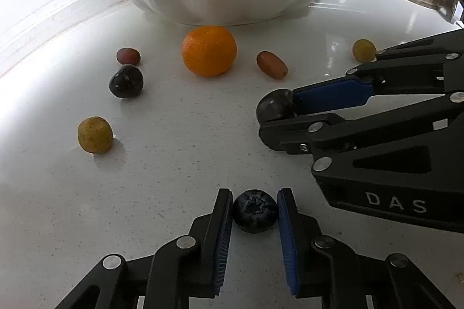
How wide is the blueberry at (253, 208) from the gripper's point of view? Reply in plain English.
Edge to edge, the blueberry at (253, 208) spans 0.8 inches.
What depth does the camera see the blueberry at (253, 208) at? Reply in plain English.
The range from the camera to the blueberry at (253, 208) is 4.4 inches.
